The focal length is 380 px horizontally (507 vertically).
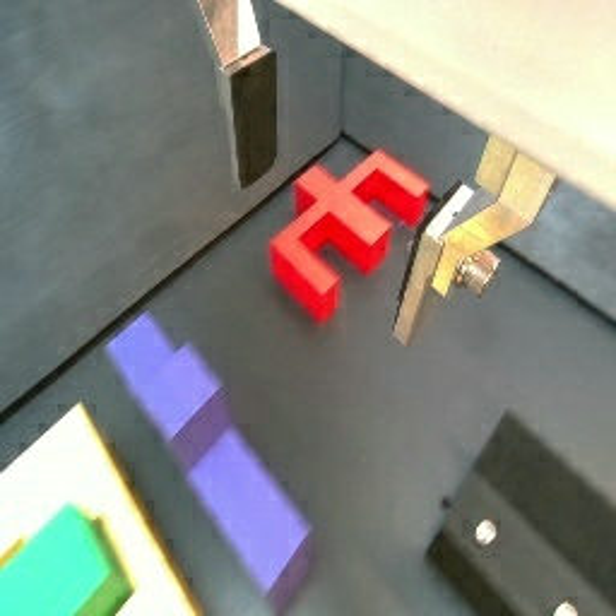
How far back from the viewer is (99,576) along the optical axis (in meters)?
0.168

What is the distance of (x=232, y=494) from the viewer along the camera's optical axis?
0.198 metres

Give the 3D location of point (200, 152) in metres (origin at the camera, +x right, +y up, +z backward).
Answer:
(-0.097, 0.116, -0.367)

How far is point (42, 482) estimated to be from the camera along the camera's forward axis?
215mm

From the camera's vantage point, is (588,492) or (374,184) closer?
(588,492)

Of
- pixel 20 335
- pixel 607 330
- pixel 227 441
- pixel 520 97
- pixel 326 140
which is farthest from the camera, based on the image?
pixel 326 140

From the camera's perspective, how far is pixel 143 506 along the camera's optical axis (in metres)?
0.245

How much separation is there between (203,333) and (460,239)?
0.857ft

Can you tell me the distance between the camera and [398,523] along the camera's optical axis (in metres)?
0.254

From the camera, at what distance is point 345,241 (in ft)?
1.191

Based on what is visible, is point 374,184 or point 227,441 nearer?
point 227,441

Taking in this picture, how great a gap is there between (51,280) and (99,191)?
0.223ft

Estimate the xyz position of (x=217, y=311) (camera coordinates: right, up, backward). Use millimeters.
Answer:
(-75, -1, -343)

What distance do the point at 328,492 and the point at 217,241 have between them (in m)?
0.218

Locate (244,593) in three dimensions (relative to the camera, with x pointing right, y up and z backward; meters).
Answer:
(-0.036, -0.133, -0.235)

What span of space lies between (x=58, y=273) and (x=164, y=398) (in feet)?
0.599

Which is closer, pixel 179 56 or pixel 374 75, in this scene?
pixel 179 56

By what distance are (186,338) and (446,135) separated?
29.5 cm

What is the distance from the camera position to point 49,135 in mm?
301

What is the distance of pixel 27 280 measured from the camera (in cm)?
29.4

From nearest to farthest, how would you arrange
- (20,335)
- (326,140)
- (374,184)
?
1. (20,335)
2. (374,184)
3. (326,140)

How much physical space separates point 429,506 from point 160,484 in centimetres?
19.0

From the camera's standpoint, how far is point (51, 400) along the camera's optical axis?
0.989ft
